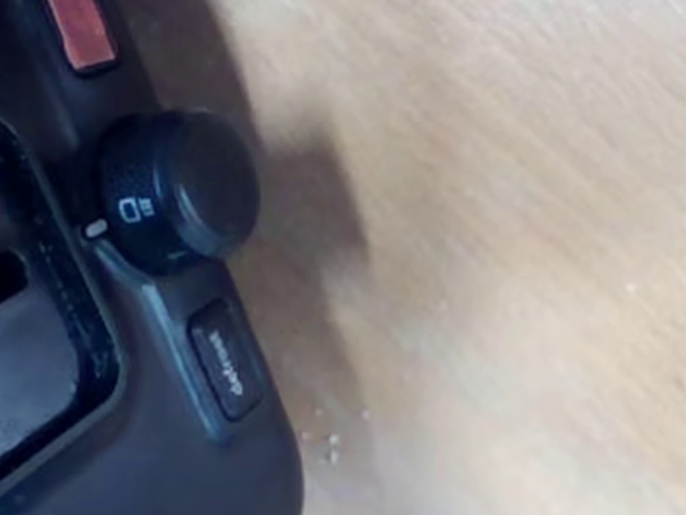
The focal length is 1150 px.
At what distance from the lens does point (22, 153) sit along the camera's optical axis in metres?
0.25

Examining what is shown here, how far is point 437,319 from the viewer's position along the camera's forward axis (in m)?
0.32

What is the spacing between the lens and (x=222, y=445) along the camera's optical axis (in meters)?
0.29

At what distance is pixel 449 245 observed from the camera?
0.31 metres

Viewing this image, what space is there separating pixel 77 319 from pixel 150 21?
106mm

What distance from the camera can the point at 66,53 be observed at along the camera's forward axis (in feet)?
0.88

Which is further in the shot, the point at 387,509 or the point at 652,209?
the point at 387,509

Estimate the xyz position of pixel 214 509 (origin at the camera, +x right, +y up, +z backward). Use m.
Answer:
(-0.032, -0.063, -0.284)

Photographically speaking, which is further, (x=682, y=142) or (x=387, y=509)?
(x=387, y=509)

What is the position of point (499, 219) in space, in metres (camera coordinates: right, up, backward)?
(0.041, 0.010, -0.301)

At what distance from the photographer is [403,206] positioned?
31.4 centimetres

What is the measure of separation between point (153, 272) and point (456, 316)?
0.09 meters

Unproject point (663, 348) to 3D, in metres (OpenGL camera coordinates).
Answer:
(0.081, -0.023, -0.291)

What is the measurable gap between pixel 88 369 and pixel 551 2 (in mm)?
135

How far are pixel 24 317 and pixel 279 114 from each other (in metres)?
0.10

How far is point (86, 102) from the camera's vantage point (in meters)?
0.27

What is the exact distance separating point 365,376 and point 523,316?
0.190ft

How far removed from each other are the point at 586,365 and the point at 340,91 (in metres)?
0.10

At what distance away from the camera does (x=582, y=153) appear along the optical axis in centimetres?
28.3

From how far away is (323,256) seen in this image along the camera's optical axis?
33.4 cm
